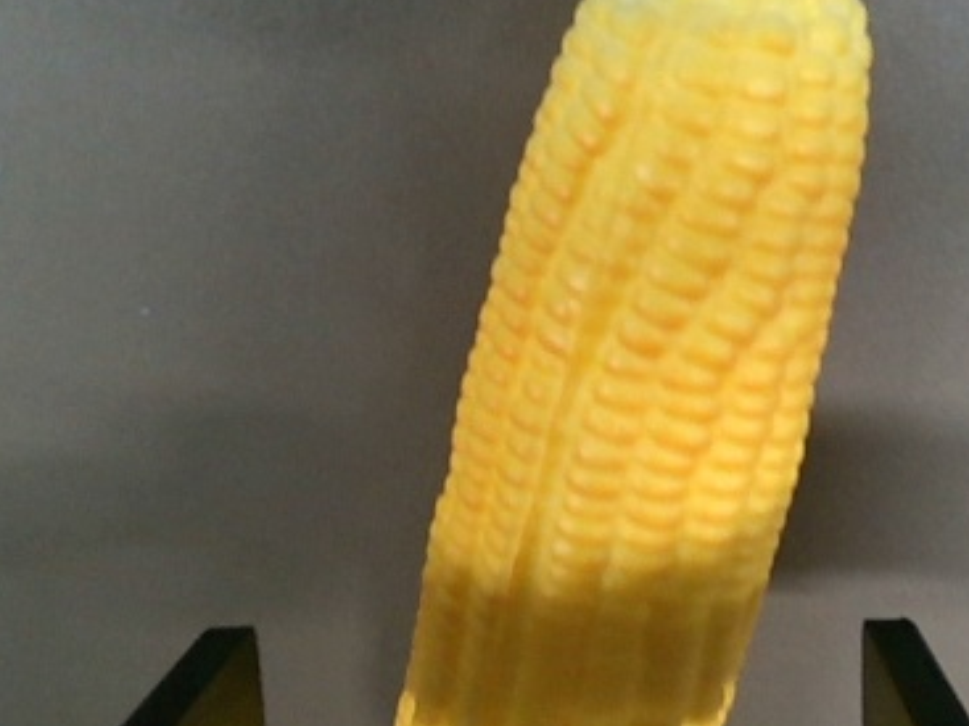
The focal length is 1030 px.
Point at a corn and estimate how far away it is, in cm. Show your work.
Location: (634, 405)
Opposite edges: (492, 273), (823, 344)
Apparent size = √((823 - 492)² + (344 - 273)²) = 339 px
Actual size ≈ 4.2 cm
Distance = focal length · actual size / apparent size = 1030 · 4.2 / 339 = 12.8 cm
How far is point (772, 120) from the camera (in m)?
0.11
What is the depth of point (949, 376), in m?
0.16
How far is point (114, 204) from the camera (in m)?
0.16
